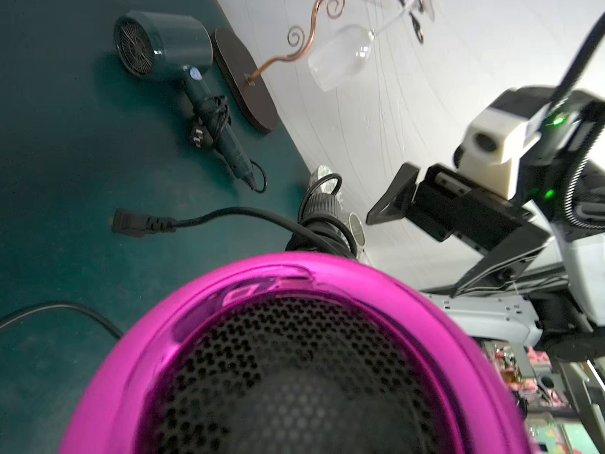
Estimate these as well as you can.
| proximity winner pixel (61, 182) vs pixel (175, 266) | pixel (61, 182) |
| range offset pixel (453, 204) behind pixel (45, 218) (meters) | 0.07 |
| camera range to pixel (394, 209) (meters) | 0.31 |
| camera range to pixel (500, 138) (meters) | 0.20 |
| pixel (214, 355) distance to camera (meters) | 0.07 |
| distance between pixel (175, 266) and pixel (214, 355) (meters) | 0.26 |
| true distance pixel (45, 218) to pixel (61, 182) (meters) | 0.04 |
